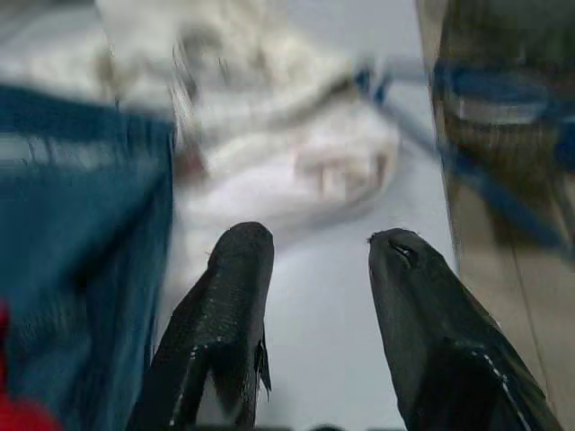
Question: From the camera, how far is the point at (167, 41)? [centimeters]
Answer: Approx. 29.1 cm.

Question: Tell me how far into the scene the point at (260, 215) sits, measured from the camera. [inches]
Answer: Approx. 10.2 in.

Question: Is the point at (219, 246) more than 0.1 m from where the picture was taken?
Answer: No.

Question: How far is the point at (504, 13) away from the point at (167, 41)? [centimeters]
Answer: Approx. 92.8 cm.

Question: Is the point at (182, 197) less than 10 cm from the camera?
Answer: No.

